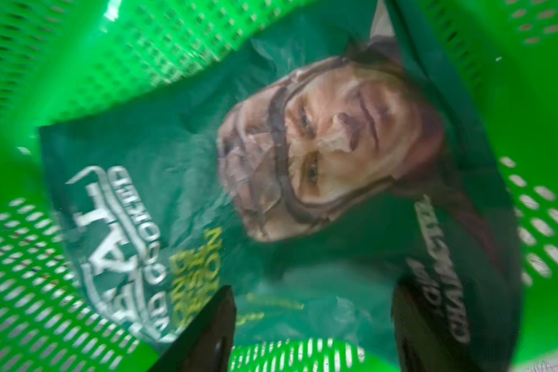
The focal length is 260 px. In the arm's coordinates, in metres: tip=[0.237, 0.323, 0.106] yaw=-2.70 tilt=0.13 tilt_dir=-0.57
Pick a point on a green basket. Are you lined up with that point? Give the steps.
Green basket: pixel (92, 14)
Where the gripper would land: (327, 184)
Gap right in the image ≈ -0.130 m
Gap up in the image ≈ 0.097 m
Image right, in the arm's axes = (cos(yaw), sin(yaw)) = (cos(-2.70), sin(-2.70)) = (-0.904, -0.427)
Image up, in the arm's axes = (-sin(yaw), cos(yaw)) = (0.427, -0.904)
Move = gap right * image right + gap up * image up = -0.130 * (-0.904, -0.427) + 0.097 * (0.427, -0.904) = (0.159, -0.032) m
Goal = tip + move = (0.237, 0.323) + (0.159, -0.032) = (0.396, 0.291) m
Length of the move = sqrt(0.159^2 + (-0.032)^2) = 0.162 m
Lined up (within 0.02 m)? 0.162 >= 0.02, so no
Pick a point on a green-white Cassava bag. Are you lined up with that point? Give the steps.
Green-white Cassava bag: pixel (298, 178)
Where the gripper would land: (327, 184)
Gap right in the image ≈ -0.013 m
Gap up in the image ≈ 0.027 m
Image right, in the arm's axes = (cos(yaw), sin(yaw)) = (cos(-2.70), sin(-2.70)) = (-0.904, -0.427)
Image up, in the arm's axes = (-sin(yaw), cos(yaw)) = (0.427, -0.904)
Move = gap right * image right + gap up * image up = -0.013 * (-0.904, -0.427) + 0.027 * (0.427, -0.904) = (0.023, -0.019) m
Goal = tip + move = (0.237, 0.323) + (0.023, -0.019) = (0.260, 0.304) m
Length of the move = sqrt(0.023^2 + (-0.019)^2) = 0.030 m
Lined up (within 0.02 m)? 0.030 >= 0.02, so no
